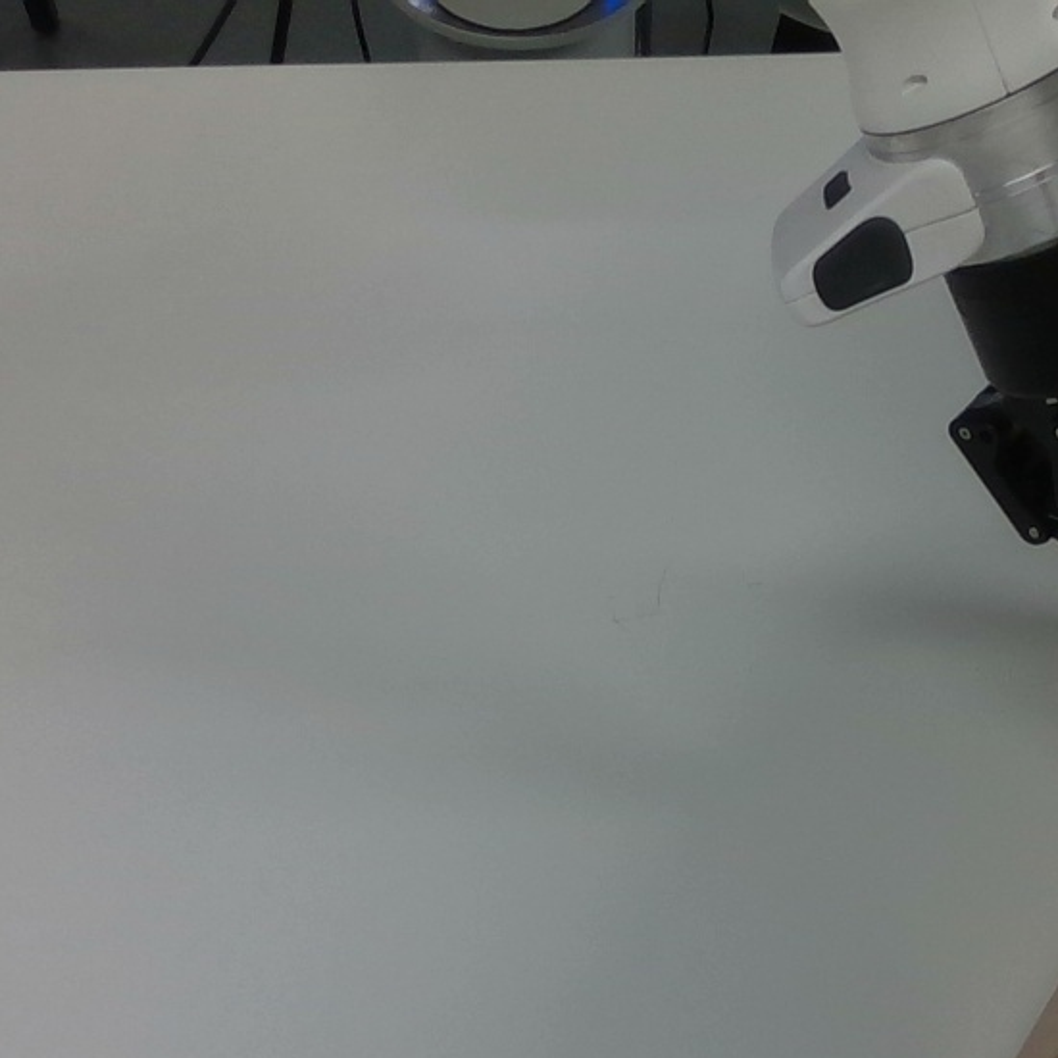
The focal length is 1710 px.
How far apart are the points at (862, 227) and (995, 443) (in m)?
0.132
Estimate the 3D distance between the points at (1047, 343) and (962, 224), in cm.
5.2
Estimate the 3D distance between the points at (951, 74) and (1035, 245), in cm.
6.5
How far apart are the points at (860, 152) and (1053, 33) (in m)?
0.080
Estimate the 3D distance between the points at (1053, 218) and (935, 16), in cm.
7.0
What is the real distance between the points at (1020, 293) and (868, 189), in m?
0.058
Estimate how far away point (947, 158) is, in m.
0.513
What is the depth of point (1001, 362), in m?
0.568
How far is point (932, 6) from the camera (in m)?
0.489
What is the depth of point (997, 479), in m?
0.647
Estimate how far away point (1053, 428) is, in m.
0.598
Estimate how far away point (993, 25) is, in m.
0.490
